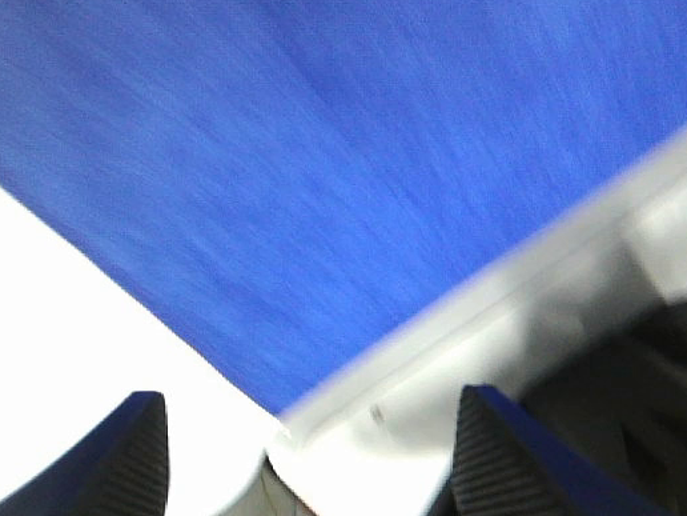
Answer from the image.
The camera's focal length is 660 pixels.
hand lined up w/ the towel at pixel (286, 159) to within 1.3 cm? no
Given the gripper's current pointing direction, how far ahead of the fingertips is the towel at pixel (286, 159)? 11.5 cm
